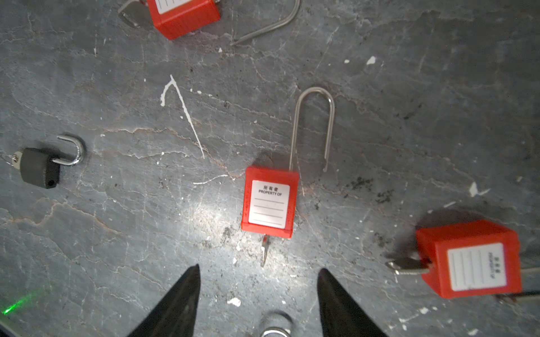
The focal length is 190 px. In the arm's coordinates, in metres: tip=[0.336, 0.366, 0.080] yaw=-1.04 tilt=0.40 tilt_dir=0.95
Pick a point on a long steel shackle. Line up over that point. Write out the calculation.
Long steel shackle: at (295, 132)
Going straight down, the gripper lands at: (267, 233)
Error right in the image ≈ 0.020 m
Error up in the image ≈ 0.071 m
Image right, in the arm's axes = (cos(yaw), sin(yaw)) = (cos(-1.04), sin(-1.04)) = (0.506, -0.862)
Image up, in the arm's axes = (-sin(yaw), cos(yaw)) = (0.862, 0.506)
Move = error right * image right + error up * image up = 0.020 * (0.506, -0.862) + 0.071 * (0.862, 0.506) = (0.071, 0.019) m
New position = tip + move = (0.336, 0.366) + (0.071, 0.019) = (0.407, 0.385) m
Length of the move = sqrt(0.071^2 + 0.019^2) = 0.073 m
Lined up before the move (within 0.02 m)? 0.073 >= 0.02, so no
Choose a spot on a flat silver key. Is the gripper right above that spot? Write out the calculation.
Flat silver key: at (264, 251)
Going straight down, the gripper lands at: (267, 233)
Error right in the image ≈ -0.005 m
Error up in the image ≈ -0.025 m
Image right, in the arm's axes = (cos(yaw), sin(yaw)) = (cos(-1.04), sin(-1.04)) = (0.506, -0.862)
Image up, in the arm's axes = (-sin(yaw), cos(yaw)) = (0.862, 0.506)
Move = error right * image right + error up * image up = -0.005 * (0.506, -0.862) + (-0.025) * (0.862, 0.506) = (-0.024, -0.008) m
New position = tip + move = (0.336, 0.366) + (-0.024, -0.008) = (0.312, 0.358) m
Length of the move = sqrt((-0.024)^2 + (-0.008)^2) = 0.025 m
Lined up (within 0.02 m)? 0.025 >= 0.02, so no
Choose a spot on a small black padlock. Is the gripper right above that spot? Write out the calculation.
Small black padlock: at (39, 167)
Going straight down, the gripper lands at: (267, 233)
Error right in the image ≈ -0.219 m
Error up in the image ≈ 0.044 m
Image right, in the arm's axes = (cos(yaw), sin(yaw)) = (cos(-1.04), sin(-1.04)) = (0.506, -0.862)
Image up, in the arm's axes = (-sin(yaw), cos(yaw)) = (0.862, 0.506)
Move = error right * image right + error up * image up = -0.219 * (0.506, -0.862) + 0.044 * (0.862, 0.506) = (-0.073, 0.211) m
New position = tip + move = (0.336, 0.366) + (-0.073, 0.211) = (0.263, 0.577) m
Length of the move = sqrt((-0.073)^2 + 0.211^2) = 0.223 m
Lined up (within 0.02 m)? 0.223 >= 0.02, so no
